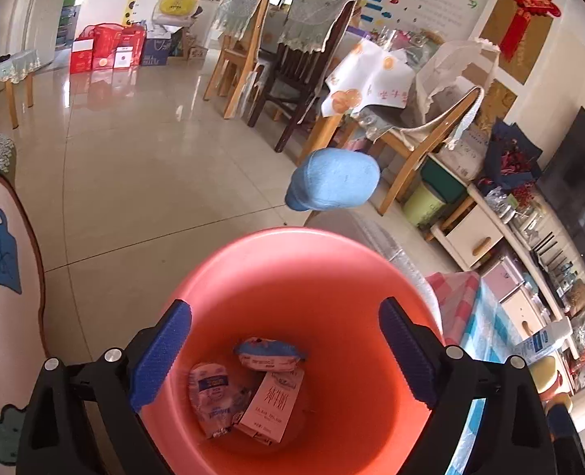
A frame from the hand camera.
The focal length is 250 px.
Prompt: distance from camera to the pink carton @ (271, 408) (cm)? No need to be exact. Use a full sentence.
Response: The camera sees the pink carton @ (271, 408) at a depth of 26 cm.

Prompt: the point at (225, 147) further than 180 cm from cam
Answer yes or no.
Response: no

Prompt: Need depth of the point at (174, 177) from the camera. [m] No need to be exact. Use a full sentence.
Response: Relative to the camera, the point at (174, 177) sits at a depth of 0.93 m.

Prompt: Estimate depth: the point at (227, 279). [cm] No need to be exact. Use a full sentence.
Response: The camera is separated from the point at (227, 279) by 18 cm.

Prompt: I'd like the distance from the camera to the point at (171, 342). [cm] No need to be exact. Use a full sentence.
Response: The estimated depth of the point at (171, 342) from the camera is 9 cm.

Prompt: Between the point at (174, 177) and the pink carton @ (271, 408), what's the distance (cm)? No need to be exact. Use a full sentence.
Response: Measured in 3D, the distance from the point at (174, 177) to the pink carton @ (271, 408) is 93 cm.

